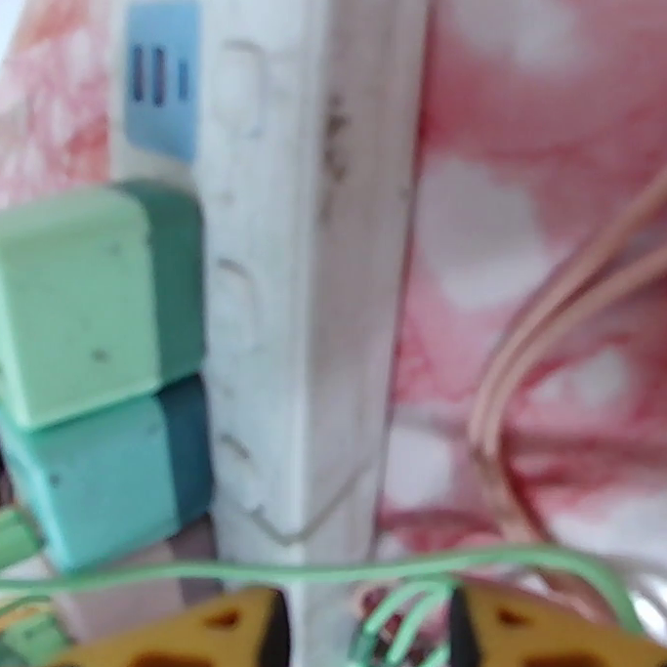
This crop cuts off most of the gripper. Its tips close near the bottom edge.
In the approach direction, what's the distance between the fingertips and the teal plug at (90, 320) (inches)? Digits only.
1.7

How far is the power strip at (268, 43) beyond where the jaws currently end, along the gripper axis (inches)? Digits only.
2.0

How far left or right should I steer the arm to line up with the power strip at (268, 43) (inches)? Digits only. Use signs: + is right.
-0.7

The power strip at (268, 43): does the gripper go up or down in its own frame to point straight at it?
up

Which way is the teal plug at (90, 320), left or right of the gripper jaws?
left

